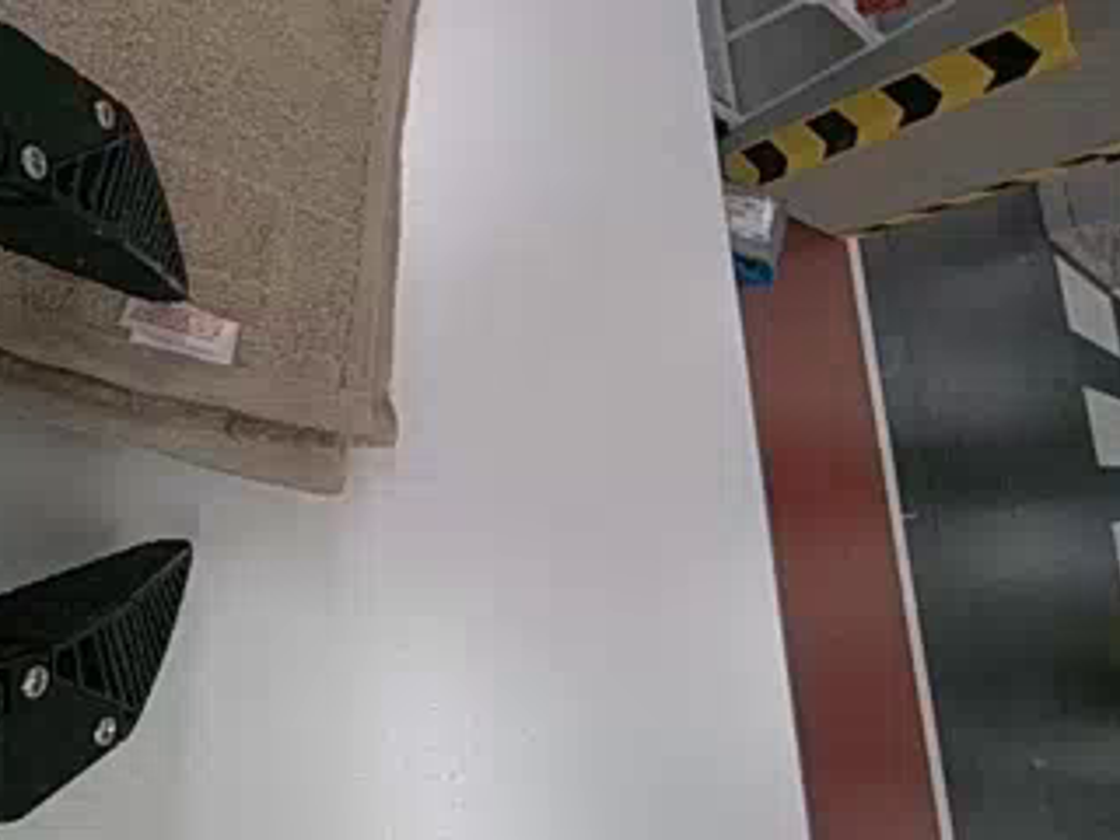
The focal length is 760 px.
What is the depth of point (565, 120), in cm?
35.7
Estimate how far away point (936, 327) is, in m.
3.317
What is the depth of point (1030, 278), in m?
4.783
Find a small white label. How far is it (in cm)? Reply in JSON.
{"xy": [180, 327], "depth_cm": 21.9}
